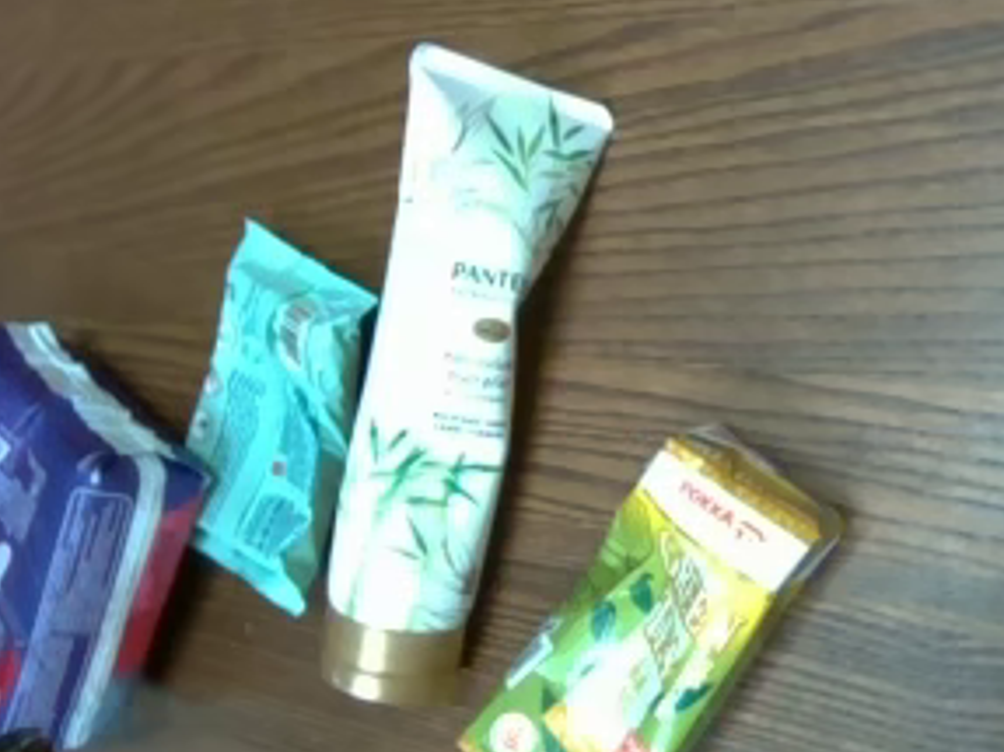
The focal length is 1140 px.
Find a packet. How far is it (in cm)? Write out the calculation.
Position in the image: (627, 669)
Endpoints: (572, 599), (718, 701)
Apparent span = sqrt((718 - 572)^2 + (701 - 599)^2) = 178 px
True span: about 5.6 cm
Depth = focal length * true span / apparent span = 1140 * 5.6 / 178 = 35.9 cm
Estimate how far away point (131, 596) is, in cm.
42.7
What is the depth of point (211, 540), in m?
0.445
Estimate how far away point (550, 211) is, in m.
0.382
